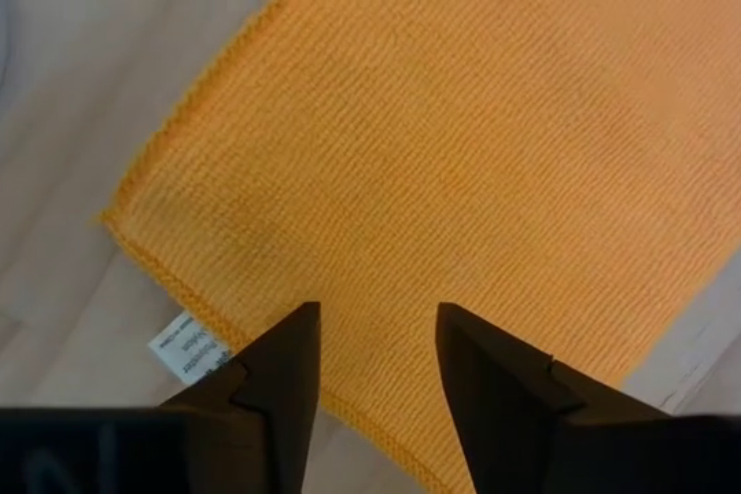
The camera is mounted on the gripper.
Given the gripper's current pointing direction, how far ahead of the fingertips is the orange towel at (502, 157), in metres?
About 0.037 metres

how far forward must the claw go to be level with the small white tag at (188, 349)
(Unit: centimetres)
About 0.8 centimetres

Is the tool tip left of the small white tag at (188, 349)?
No

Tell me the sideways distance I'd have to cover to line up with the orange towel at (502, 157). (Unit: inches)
Right by 1.4 inches

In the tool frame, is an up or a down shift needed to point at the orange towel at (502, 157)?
Up

